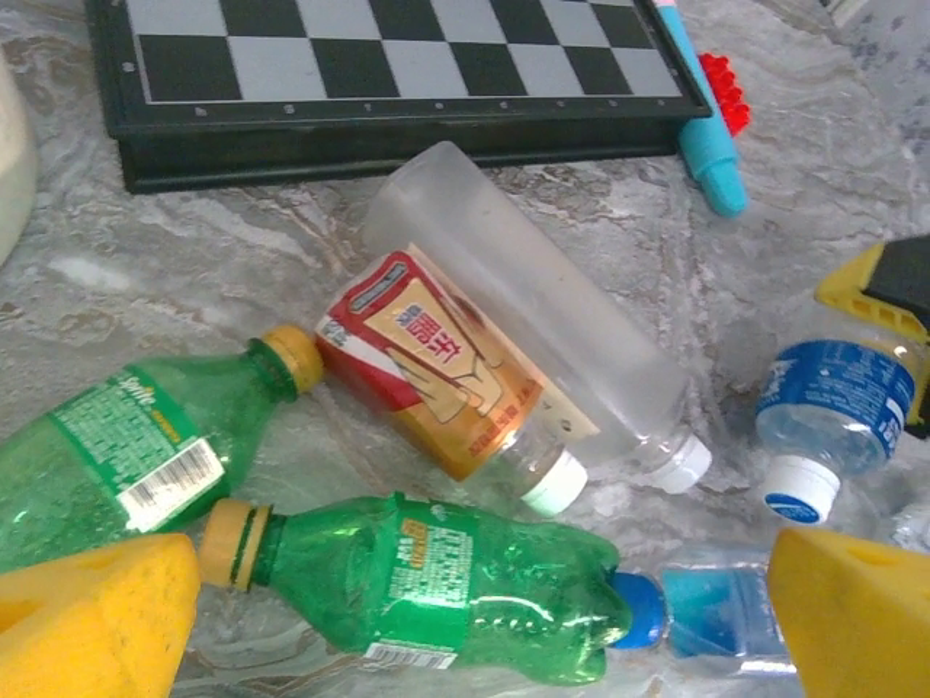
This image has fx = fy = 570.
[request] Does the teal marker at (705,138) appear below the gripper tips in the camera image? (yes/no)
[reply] No.
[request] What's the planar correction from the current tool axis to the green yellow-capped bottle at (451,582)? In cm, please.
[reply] In the end effector's frame, pointing the fingers straight at the green yellow-capped bottle at (451,582) calls for a shift of 0.9 cm to the left and 8.6 cm down.
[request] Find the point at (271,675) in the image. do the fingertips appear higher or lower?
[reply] In the image, the fingertips appear higher than the point at (271,675).
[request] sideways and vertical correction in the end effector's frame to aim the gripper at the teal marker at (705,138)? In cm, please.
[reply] The sideways and vertical offset from the gripper's axis to the teal marker at (705,138) is 15.7 cm to the right and 3.4 cm up.
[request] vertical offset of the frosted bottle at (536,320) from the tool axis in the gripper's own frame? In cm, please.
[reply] The gripper's vertical error to the frosted bottle at (536,320), expressed in its own frame, is 2.7 cm down.
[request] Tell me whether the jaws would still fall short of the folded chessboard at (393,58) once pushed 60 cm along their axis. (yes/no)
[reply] No
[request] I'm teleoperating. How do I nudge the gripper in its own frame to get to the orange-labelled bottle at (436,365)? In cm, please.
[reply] Using the gripper's own axes, the move from the fingertips to the orange-labelled bottle at (436,365) is 1.7 cm to the left, 3.4 cm down and 13.7 cm forward.
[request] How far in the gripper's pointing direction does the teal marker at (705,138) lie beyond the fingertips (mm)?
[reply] 352 mm.
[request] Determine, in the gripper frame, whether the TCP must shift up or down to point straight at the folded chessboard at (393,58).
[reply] For pointing at the folded chessboard at (393,58), the required vertical shift in the tool frame is up.
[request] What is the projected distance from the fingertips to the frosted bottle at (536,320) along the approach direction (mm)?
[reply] About 169 mm along the axis.
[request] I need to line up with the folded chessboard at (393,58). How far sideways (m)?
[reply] Approximately 0.047 m to the left.
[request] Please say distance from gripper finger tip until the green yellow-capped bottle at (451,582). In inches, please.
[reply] 4.5 in, roughly.
